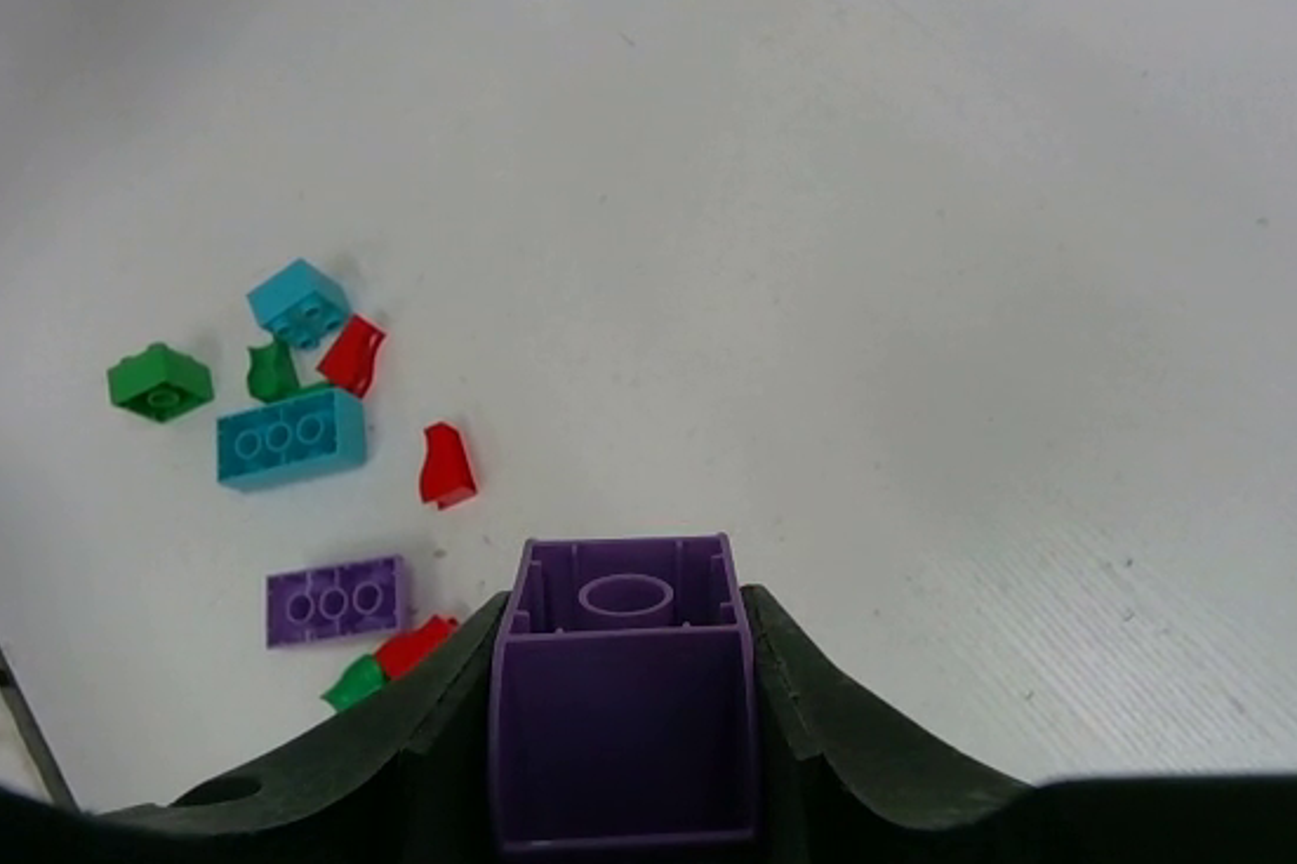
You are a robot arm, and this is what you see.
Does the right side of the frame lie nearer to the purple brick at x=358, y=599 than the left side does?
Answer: no
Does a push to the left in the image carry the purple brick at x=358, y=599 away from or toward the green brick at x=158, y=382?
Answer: toward
